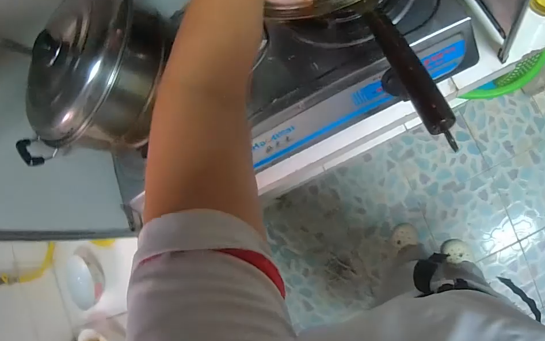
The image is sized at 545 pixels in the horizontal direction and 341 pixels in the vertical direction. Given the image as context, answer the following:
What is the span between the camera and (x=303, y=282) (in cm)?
142.8

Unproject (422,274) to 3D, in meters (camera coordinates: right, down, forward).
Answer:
(0.204, 0.148, 0.450)

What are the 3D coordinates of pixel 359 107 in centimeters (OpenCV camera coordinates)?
(13.5, -9.9, 54.4)

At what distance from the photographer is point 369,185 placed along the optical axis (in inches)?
52.85

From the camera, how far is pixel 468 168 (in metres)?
1.181

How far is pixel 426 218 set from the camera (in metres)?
1.257

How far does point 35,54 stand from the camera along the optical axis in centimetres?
46.6

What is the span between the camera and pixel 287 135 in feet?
1.921

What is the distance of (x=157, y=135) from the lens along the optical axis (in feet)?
0.768

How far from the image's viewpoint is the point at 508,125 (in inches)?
43.28

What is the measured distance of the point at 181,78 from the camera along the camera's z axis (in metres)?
0.242
